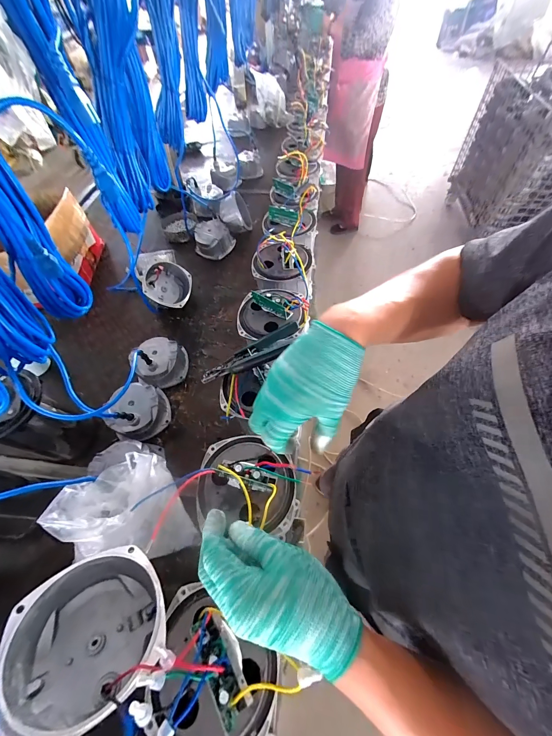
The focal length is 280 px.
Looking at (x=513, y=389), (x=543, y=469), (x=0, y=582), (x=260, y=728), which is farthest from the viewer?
(x=0, y=582)

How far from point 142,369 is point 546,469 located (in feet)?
2.33

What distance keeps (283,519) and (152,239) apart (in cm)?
107.3

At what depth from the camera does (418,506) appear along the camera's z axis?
0.864 feet

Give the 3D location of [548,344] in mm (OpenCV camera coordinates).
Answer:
(173, -15, 178)

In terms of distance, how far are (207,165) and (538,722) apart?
1.96 metres

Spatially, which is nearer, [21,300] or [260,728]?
[260,728]

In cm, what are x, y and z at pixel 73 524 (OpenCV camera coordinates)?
(-30.6, 23.6, 42.2)

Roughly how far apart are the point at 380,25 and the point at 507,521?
2.23 meters

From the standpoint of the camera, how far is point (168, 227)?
1153 millimetres

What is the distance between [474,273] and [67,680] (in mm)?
606

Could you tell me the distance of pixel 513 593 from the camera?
17.1 cm

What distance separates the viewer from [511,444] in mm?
181

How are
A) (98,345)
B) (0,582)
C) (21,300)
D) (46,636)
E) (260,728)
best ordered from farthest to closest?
(98,345) → (0,582) → (21,300) → (46,636) → (260,728)

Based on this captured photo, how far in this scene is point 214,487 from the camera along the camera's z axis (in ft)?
1.23

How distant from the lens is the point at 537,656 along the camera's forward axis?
0.15m

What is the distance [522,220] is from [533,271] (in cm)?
249.2

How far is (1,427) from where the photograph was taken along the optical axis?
1.576 ft

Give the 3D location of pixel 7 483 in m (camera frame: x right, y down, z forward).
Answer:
(-0.502, 0.217, 0.522)

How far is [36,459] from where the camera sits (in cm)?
64.5

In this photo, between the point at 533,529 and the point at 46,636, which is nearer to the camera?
the point at 533,529

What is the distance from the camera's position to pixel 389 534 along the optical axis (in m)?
0.29

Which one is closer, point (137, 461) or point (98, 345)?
point (137, 461)
